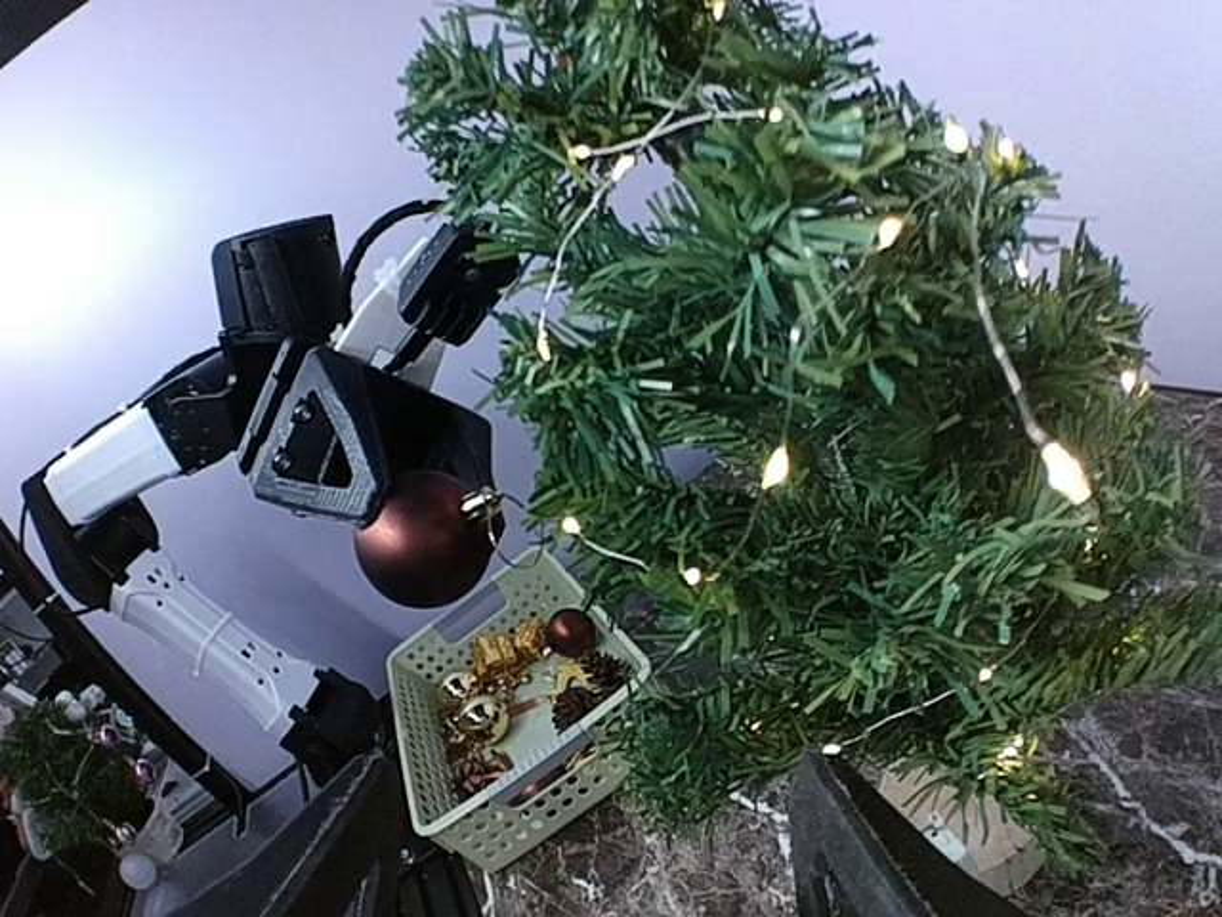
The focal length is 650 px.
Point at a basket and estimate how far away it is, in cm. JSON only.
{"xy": [562, 774], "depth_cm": 42.4}
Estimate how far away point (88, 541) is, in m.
0.41
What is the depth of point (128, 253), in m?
0.56
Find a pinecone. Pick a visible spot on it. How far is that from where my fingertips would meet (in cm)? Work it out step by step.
Where the fingertips would meet: at (596, 791), depth ~ 9.4 cm
Pinecone: at (566, 702), depth ~ 51.7 cm
Forward = object depth - fingertip depth = 51.7 - 9.4 = 42.3 cm
Right of the fingertips ~ -2.3 cm
Down from the fingertips ~ 14.9 cm
Straight-line distance = sqrt(forward**2 + right**2 + down**2) = sqrt(42.3**2 + (-2.3)**2 + 14.9**2) = 44.9 cm
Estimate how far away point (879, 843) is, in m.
0.07
